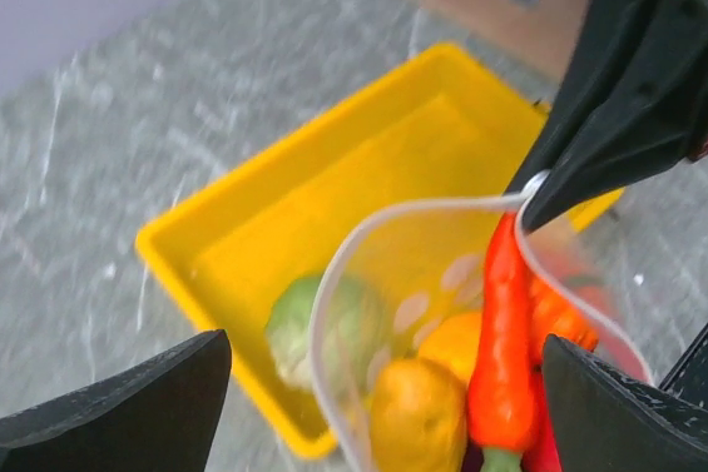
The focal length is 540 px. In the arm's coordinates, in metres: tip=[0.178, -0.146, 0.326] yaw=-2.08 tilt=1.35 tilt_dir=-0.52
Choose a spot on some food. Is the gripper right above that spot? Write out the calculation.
Food: at (417, 423)
Where the gripper would land: (382, 450)
Gap right in the picture: about 0.019 m
Gap up in the picture: about 0.012 m
Picture right, in the arm's axes = (cos(yaw), sin(yaw)) = (cos(-2.08), sin(-2.08)) = (-0.487, -0.873)
Picture up, in the arm's axes = (-sin(yaw), cos(yaw)) = (0.873, -0.487)
Move = gap right * picture right + gap up * picture up = 0.019 * (-0.487, -0.873) + 0.012 * (0.873, -0.487) = (0.001, -0.022) m
New position = tip + move = (0.178, -0.146) + (0.001, -0.022) = (0.179, -0.168) m
Length of the move = sqrt(0.001^2 + (-0.022)^2) = 0.022 m
Lined up (within 0.02 m)? 0.022 >= 0.02, so no
